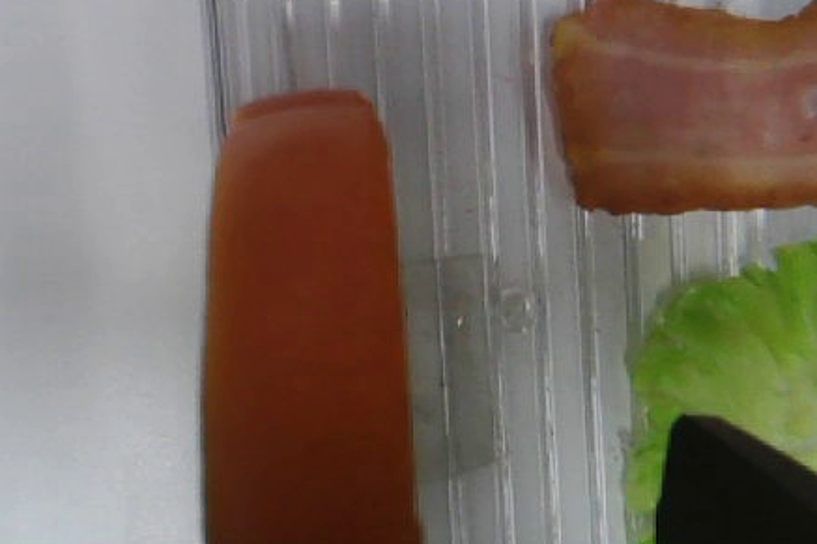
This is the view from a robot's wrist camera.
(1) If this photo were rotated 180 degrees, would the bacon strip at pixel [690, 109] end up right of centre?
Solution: No
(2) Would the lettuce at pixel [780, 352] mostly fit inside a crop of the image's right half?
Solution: Yes
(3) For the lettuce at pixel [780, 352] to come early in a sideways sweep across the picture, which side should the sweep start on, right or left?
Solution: Right
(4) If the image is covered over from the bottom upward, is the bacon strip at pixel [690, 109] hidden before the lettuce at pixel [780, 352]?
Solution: No
